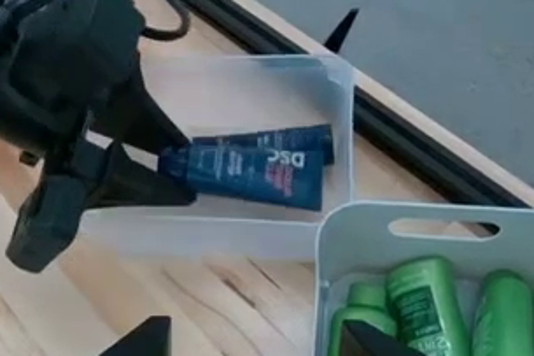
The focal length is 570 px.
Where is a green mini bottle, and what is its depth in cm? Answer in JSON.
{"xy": [421, 279], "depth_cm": 33.2}
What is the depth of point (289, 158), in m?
0.380
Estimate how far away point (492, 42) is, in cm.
148.8
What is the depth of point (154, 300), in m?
0.391
